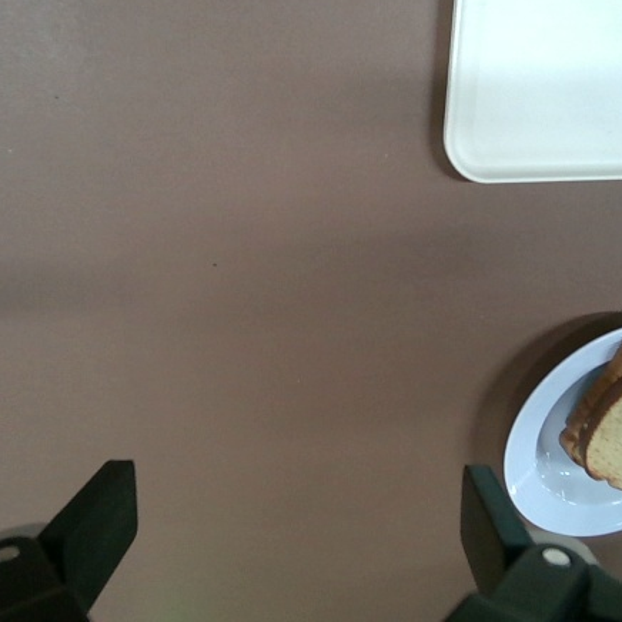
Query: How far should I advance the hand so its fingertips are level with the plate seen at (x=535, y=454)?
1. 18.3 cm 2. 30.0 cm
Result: 2
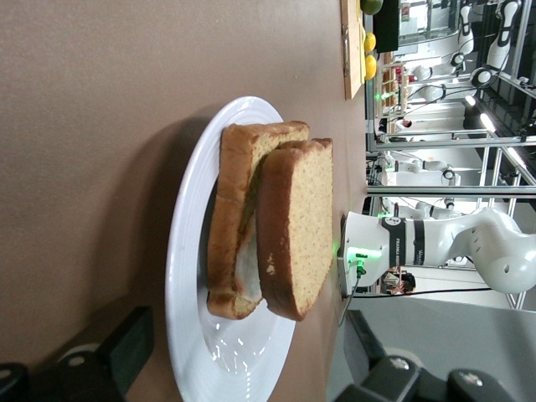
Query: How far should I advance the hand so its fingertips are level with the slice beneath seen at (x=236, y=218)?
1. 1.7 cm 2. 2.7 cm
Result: 2
